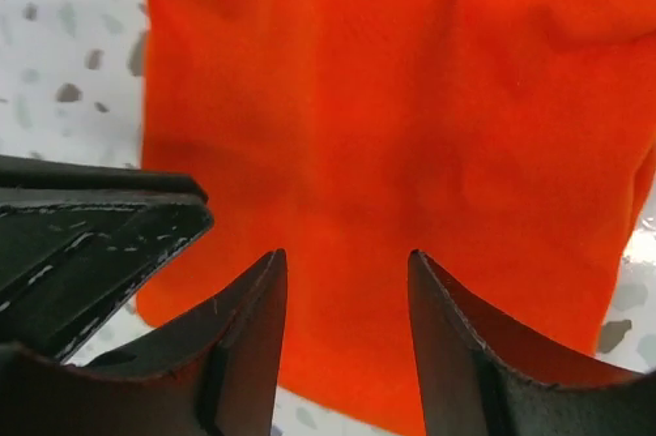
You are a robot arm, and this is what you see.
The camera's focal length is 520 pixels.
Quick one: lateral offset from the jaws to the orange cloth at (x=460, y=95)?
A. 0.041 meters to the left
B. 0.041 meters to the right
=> B
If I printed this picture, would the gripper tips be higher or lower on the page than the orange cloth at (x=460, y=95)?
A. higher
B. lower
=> B
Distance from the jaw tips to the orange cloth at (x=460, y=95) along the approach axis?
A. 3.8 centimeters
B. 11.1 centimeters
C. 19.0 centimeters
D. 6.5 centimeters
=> D
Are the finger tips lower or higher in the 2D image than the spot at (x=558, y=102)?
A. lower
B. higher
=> A
